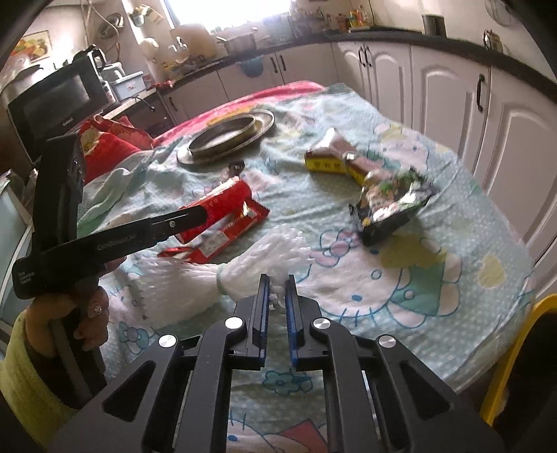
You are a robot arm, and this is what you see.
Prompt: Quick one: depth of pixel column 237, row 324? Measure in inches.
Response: 3.0 inches

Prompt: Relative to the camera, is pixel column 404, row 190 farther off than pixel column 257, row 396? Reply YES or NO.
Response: YES

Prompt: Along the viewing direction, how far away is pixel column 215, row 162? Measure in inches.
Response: 12.3 inches

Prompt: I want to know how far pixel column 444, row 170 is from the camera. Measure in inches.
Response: 7.2 inches

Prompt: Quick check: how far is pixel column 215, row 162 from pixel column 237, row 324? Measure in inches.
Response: 11.3 inches

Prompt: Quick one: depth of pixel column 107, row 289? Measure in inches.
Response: 8.1 inches

